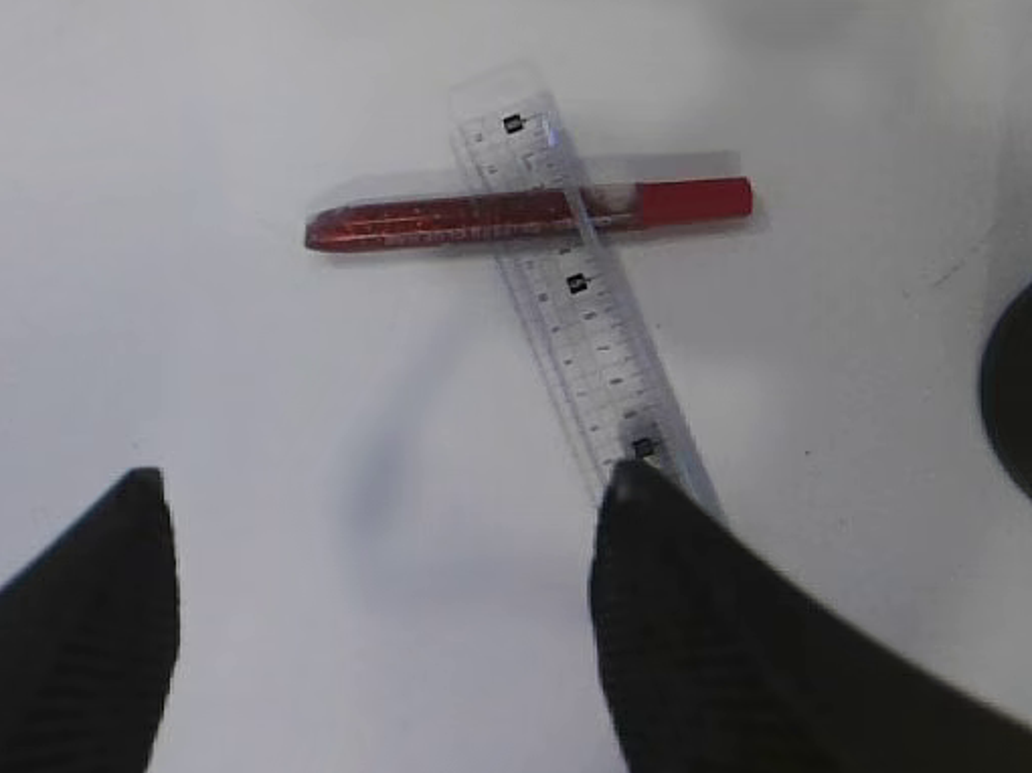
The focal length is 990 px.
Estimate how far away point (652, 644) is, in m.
0.098
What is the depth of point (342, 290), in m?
0.301
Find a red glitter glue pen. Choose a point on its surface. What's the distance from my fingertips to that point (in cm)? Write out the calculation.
Where the fingertips would meet: at (377, 490), depth ≈ 12.1 cm
Red glitter glue pen: at (527, 211), depth ≈ 28.8 cm
Forward = object depth − fingertip depth = 28.8 − 12.1 = 16.7 cm
Right of the fingertips ≈ 4.2 cm
Down from the fingertips ≈ -4.6 cm
Distance = √(forward² + right² + down²) = √(16.7² + 4.2² + (-4.6)²) = 17.8 cm
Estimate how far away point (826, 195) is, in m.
0.298
